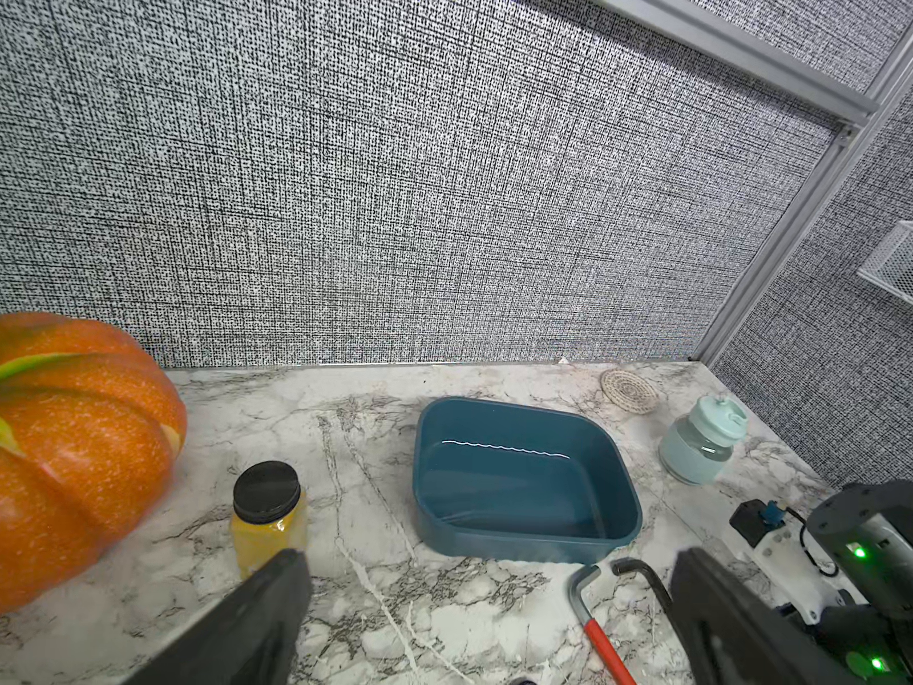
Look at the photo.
[request] How long is a straight line from the fingertips to the yellow jar?
[reply] Around 24.1 centimetres to the yellow jar.
